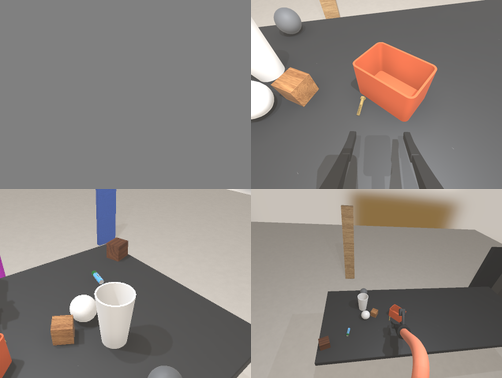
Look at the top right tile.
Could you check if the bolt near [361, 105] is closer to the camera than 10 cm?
No
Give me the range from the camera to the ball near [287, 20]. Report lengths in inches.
11.9 in
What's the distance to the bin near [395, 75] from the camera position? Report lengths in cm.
23.4 cm
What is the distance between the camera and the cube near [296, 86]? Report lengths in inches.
7.6 in
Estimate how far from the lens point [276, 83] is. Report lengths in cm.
19.7 cm
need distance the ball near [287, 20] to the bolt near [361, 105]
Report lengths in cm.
27.3 cm
